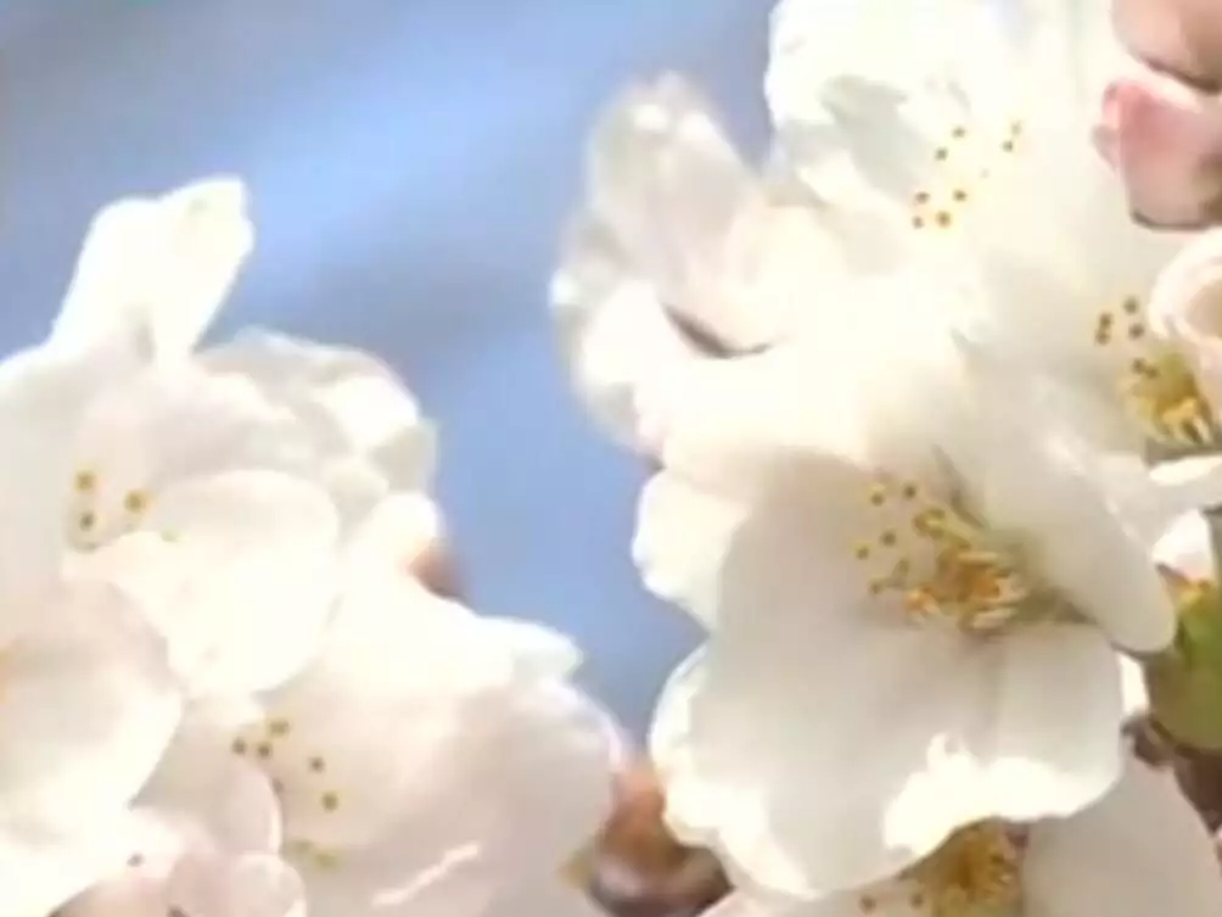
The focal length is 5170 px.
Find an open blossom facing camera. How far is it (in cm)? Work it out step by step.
Pixel: (897, 613)
Edge pixels: (857, 882), (911, 303)
Span in pixels = sqrt((911 - 857)^2 + (882 - 303)^2) = 582 px
Actual span: about 3.4 cm
Distance = focal length * actual span / span in pixels = 5170 * 3.4 / 582 = 30.2 cm
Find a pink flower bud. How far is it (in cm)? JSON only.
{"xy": [1169, 146], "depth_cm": 30.1}
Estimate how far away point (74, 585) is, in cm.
30.7
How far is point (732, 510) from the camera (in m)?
0.306
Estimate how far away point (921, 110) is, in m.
0.312
